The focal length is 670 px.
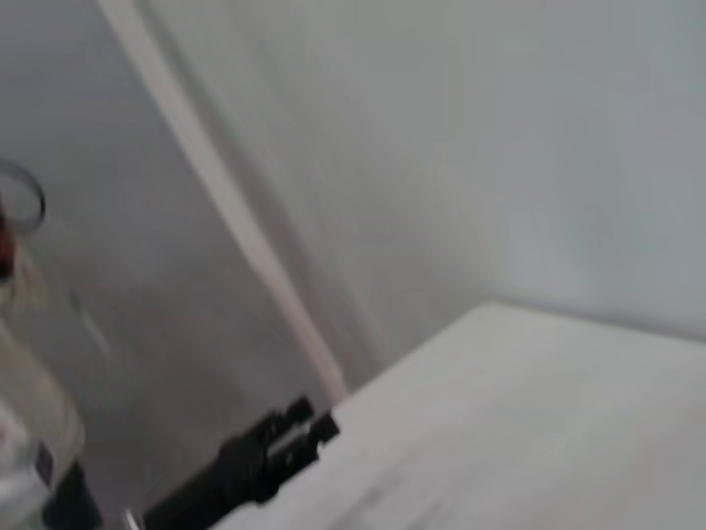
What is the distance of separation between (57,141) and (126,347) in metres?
0.44

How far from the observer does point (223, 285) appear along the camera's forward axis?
146.3cm

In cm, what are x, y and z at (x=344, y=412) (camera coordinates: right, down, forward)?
(-1.7, 15.6, 71.3)

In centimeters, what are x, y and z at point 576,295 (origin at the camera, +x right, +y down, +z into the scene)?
(21.4, 2.8, 66.4)

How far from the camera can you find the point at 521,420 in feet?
1.78

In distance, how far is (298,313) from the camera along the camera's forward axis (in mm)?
1501

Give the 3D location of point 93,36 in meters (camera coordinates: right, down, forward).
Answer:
(-0.530, -0.455, 1.338)

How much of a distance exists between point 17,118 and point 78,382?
54.4 cm

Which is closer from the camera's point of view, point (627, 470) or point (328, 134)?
point (627, 470)

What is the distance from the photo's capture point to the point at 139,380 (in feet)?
4.74

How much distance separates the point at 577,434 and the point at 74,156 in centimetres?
118.7

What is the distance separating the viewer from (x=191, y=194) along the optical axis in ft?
4.67

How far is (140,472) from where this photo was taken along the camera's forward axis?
1471mm

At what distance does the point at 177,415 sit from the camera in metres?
1.48

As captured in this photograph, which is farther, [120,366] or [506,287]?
[120,366]

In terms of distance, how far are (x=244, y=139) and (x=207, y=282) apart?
368 mm

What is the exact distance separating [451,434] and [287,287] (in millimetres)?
943

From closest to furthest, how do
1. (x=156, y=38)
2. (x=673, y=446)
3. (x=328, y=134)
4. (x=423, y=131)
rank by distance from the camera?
(x=673, y=446) < (x=423, y=131) < (x=328, y=134) < (x=156, y=38)

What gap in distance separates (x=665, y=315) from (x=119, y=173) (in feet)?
3.72

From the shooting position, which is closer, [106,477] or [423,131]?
[423,131]

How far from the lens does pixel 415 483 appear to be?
54.3cm

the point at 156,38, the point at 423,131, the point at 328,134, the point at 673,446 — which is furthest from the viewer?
the point at 156,38

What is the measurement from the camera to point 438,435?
0.58 metres
